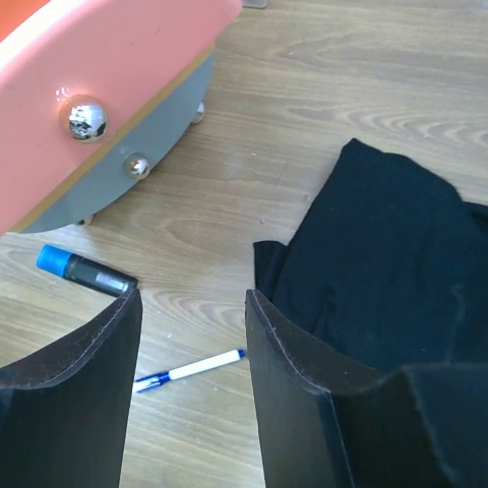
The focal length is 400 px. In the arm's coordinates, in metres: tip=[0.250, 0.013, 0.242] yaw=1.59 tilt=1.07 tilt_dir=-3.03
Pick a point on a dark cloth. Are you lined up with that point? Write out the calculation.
Dark cloth: at (388, 264)
Spot straight below the gripper: (246, 313)
Error right in the picture ≈ 0.123 m
Error up in the picture ≈ 0.038 m
Picture right, in the arm's axes = (cos(yaw), sin(yaw)) = (cos(1.59), sin(1.59)) = (-0.019, 1.000)
Picture up, in the arm's axes = (-sin(yaw), cos(yaw)) = (-1.000, -0.019)
Move = error right · picture right + error up · picture up = 0.123 · (-0.019, 1.000) + 0.038 · (-1.000, -0.019) = (-0.040, 0.122) m
Goal = tip + move = (0.250, 0.013) + (-0.040, 0.122) = (0.210, 0.135) m
Distance to move = √((-0.040)² + 0.122²) = 0.128 m
Lined up (within 0.02 m)? 0.128 ≥ 0.02, so no
